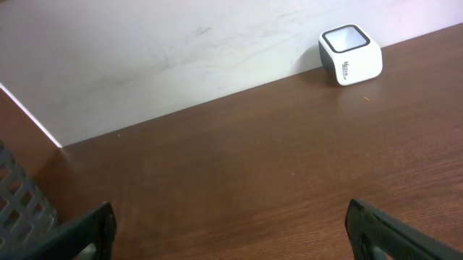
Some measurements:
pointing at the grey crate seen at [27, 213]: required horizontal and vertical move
10.7 in to the left; 6.4 in down
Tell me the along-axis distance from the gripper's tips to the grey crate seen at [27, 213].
around 6.2 in
